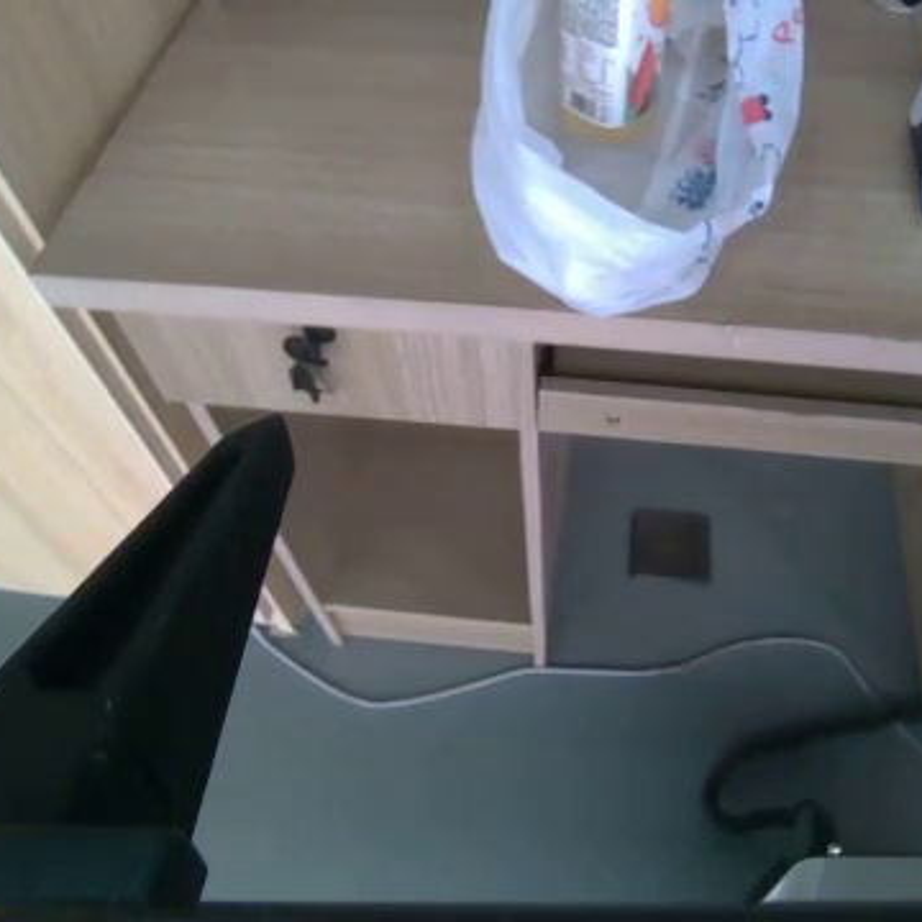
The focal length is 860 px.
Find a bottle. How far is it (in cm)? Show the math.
Location: (631, 39)
Endpoints: (562, 71), (662, 71)
Apparent size = 662 - 562 = 100 px
True size: about 6.9 cm
Depth = focal length * true size / apparent size = 860 * 6.9 / 100 = 59.3 cm
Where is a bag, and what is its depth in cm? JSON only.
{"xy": [615, 216], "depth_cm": 44.3}
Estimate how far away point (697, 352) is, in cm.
53.6
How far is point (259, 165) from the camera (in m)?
0.60
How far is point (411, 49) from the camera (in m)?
0.69
